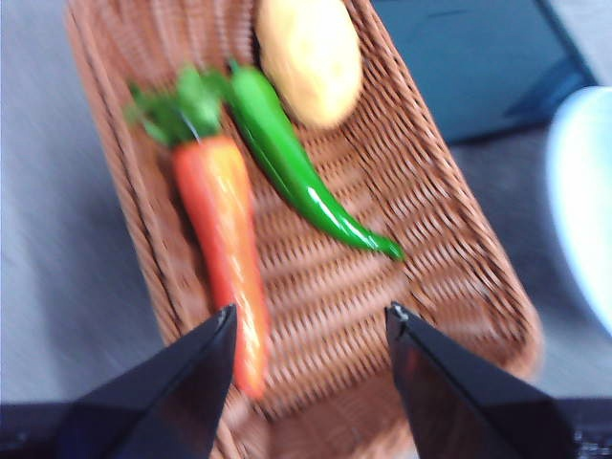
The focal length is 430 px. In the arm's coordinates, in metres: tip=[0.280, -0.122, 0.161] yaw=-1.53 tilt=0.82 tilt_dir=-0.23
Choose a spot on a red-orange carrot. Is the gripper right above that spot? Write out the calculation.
Red-orange carrot: at (221, 234)
Where the gripper would land: (246, 383)
Gap right in the image ≈ -0.024 m
Gap up in the image ≈ 0.073 m
Image right, in the arm's axes = (cos(yaw), sin(yaw)) = (cos(-1.53), sin(-1.53)) = (0.041, -0.999)
Image up, in the arm's axes = (-sin(yaw), cos(yaw)) = (0.999, 0.041)
Move = gap right × image right + gap up × image up = -0.024 × (0.041, -0.999) + 0.073 × (0.999, 0.041) = (0.072, 0.027) m
Target = tip + move = (0.280, -0.122) + (0.072, 0.027) = (0.352, -0.095) m
Distance to move = √(0.072² + 0.027²) = 0.077 m
Lined up (within 0.02 m)? 0.077 ≥ 0.02, so no
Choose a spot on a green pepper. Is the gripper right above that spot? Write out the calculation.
Green pepper: at (295, 167)
Where the gripper would land: (246, 383)
Gap right in the image ≈ 0.018 m
Gap up in the image ≈ 0.123 m
Image right, in the arm's axes = (cos(yaw), sin(yaw)) = (cos(-1.53), sin(-1.53)) = (0.041, -0.999)
Image up, in the arm's axes = (-sin(yaw), cos(yaw)) = (0.999, 0.041)
Move = gap right × image right + gap up × image up = 0.018 × (0.041, -0.999) + 0.123 × (0.999, 0.041) = (0.124, -0.013) m
Target = tip + move = (0.280, -0.122) + (0.124, -0.013) = (0.404, -0.135) m
Distance to move = √(0.124² + (-0.013)²) = 0.125 m
Lined up (within 0.02 m)? 0.125 ≥ 0.02, so no
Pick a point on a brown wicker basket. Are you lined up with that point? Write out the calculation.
Brown wicker basket: at (448, 240)
Where the gripper would land: (246, 383)
Gap right in the image ≈ 0.118 m
Gap up in the image ≈ 0.084 m
Image right, in the arm's axes = (cos(yaw), sin(yaw)) = (cos(-1.53), sin(-1.53)) = (0.041, -0.999)
Image up, in the arm's axes = (-sin(yaw), cos(yaw)) = (0.999, 0.041)
Move = gap right × image right + gap up × image up = 0.118 × (0.041, -0.999) + 0.084 × (0.999, 0.041) = (0.089, -0.114) m
Target = tip + move = (0.280, -0.122) + (0.089, -0.114) = (0.369, -0.236) m
Distance to move = √(0.089² + (-0.114)²) = 0.145 m
Lined up (within 0.02 m)? 0.145 ≥ 0.02, so no
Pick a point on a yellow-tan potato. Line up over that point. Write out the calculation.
Yellow-tan potato: at (308, 57)
Where the gripper would land: (246, 383)
Gap right in the image ≈ 0.018 m
Gap up in the image ≈ 0.185 m
Image right, in the arm's axes = (cos(yaw), sin(yaw)) = (cos(-1.53), sin(-1.53)) = (0.041, -0.999)
Image up, in the arm's axes = (-sin(yaw), cos(yaw)) = (0.999, 0.041)
Move = gap right × image right + gap up × image up = 0.018 × (0.041, -0.999) + 0.185 × (0.999, 0.041) = (0.186, -0.010) m
Target = tip + move = (0.280, -0.122) + (0.186, -0.010) = (0.466, -0.132) m
Distance to move = √(0.186² + (-0.010)²) = 0.186 m
Lined up already (within 0.02 m)? 0.186 ≥ 0.02, so no
